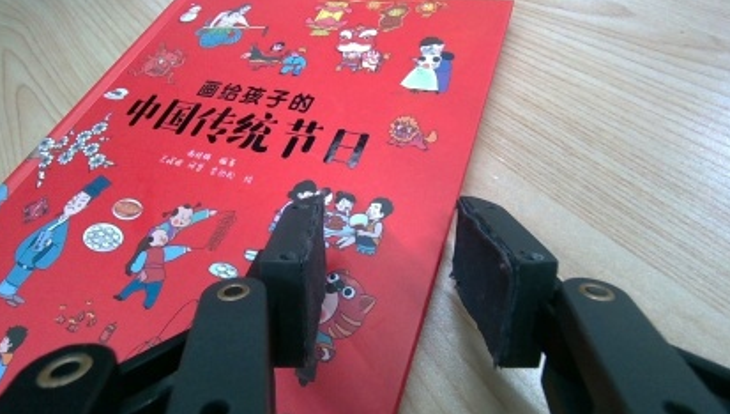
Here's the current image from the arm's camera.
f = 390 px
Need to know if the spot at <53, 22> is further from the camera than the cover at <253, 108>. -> yes
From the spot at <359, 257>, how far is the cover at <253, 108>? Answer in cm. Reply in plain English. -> About 7.8cm apart.
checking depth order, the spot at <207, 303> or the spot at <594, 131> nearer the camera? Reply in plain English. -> Going with the spot at <207, 303>.
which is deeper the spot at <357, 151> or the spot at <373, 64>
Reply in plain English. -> Looks like the spot at <373, 64>.
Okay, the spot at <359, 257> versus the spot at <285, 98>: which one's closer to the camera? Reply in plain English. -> Pretty sure it's the spot at <359, 257>.
